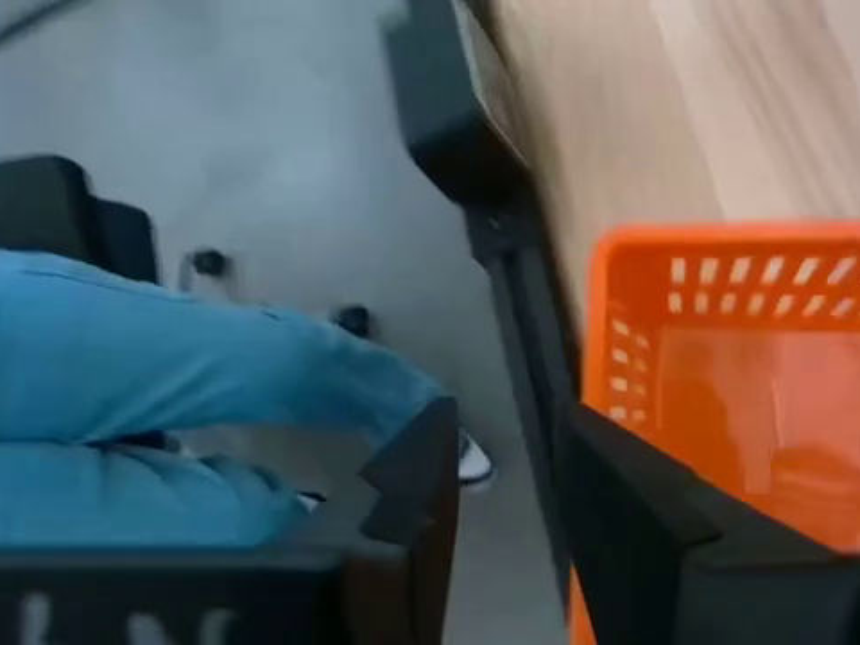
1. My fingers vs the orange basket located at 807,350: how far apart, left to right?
3.8 in right
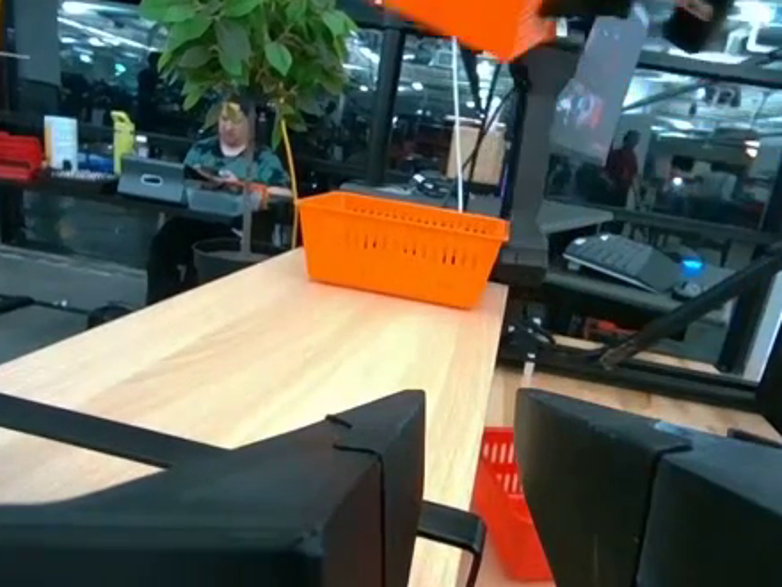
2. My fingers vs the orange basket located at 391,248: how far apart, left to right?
1.2 in left
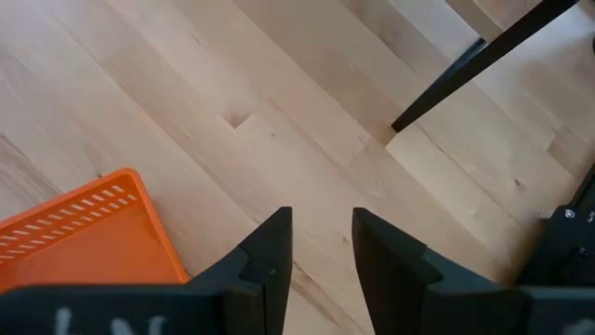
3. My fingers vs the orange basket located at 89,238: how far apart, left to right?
7.0 in left
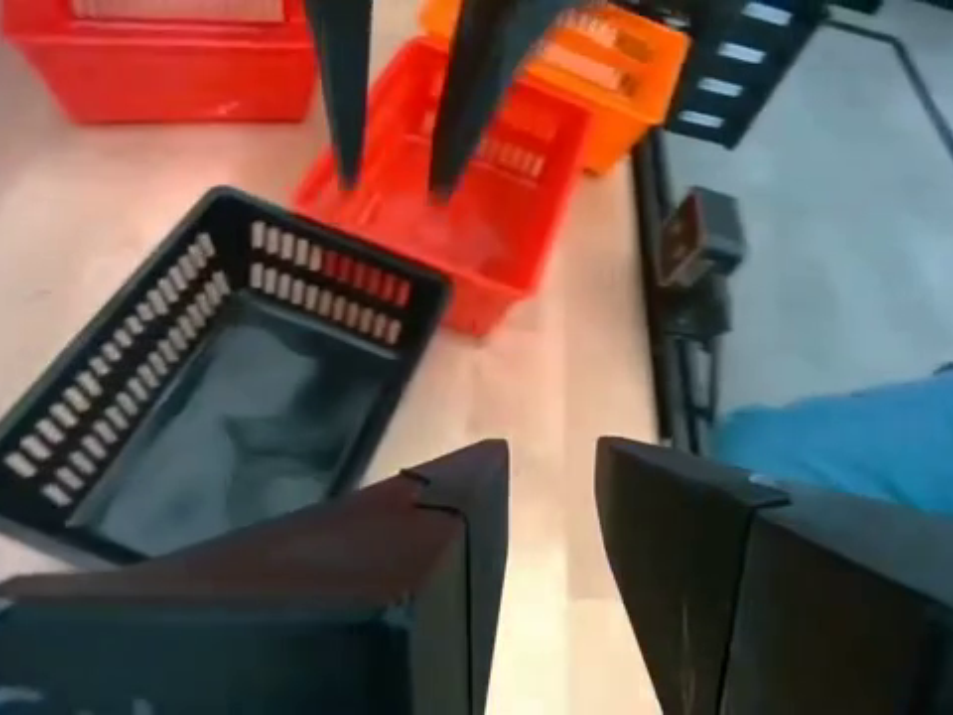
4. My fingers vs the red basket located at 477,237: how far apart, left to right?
0.7 in left
